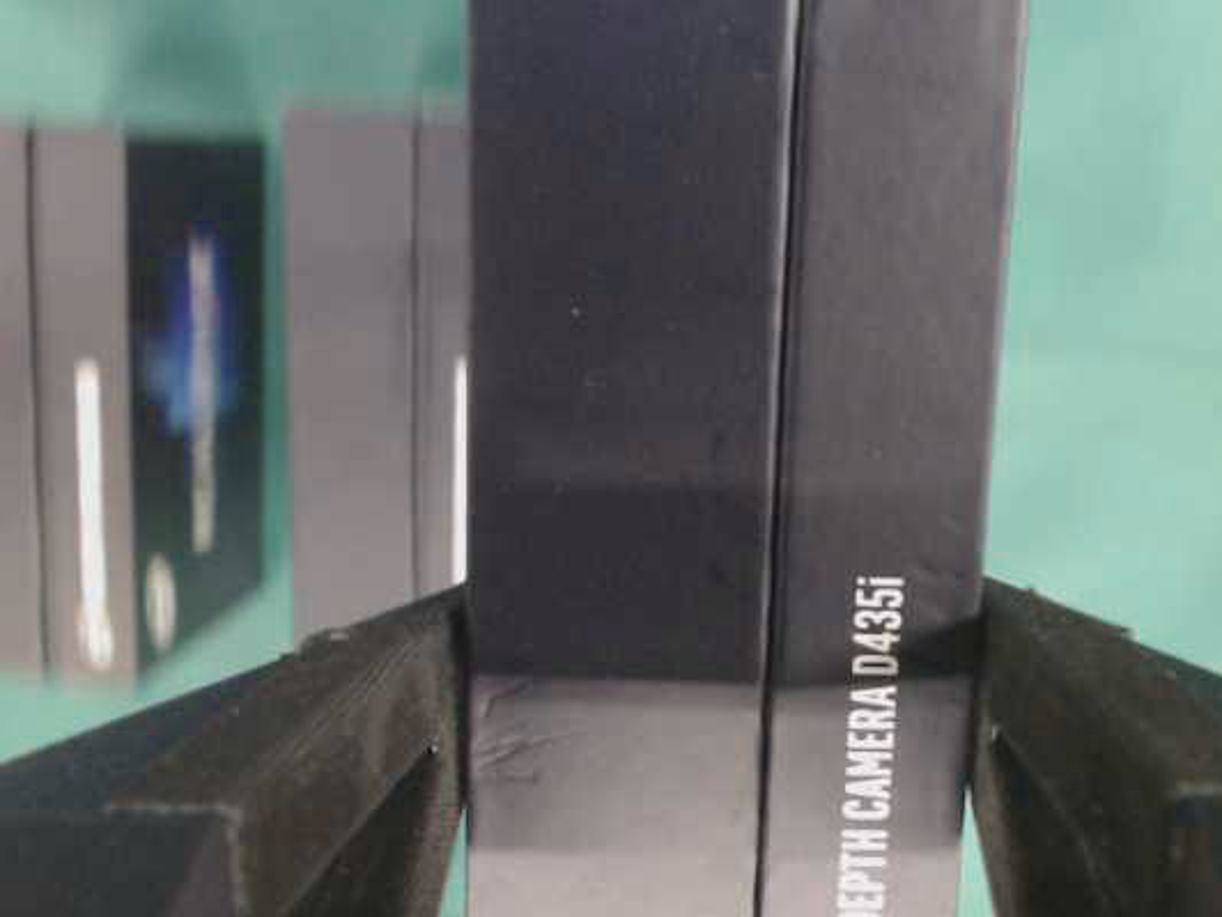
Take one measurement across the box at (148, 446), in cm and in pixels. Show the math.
Real span ≈ 13.5 cm
Edge pixels: (148, 139), (148, 665)
Span in pixels = 665 − 139 = 526 px
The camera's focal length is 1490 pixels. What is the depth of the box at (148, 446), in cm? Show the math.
Distance = focal length × real span ÷ span in pixels = 1490 × 13.5 ÷ 526 = 38.2 cm
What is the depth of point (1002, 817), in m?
0.140
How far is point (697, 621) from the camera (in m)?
0.136
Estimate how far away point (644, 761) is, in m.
0.144
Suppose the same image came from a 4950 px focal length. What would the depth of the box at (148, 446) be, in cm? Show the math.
Distance = focal length × real span ÷ span in pixels = 4950 × 13.5 ÷ 526 = 127.0 cm
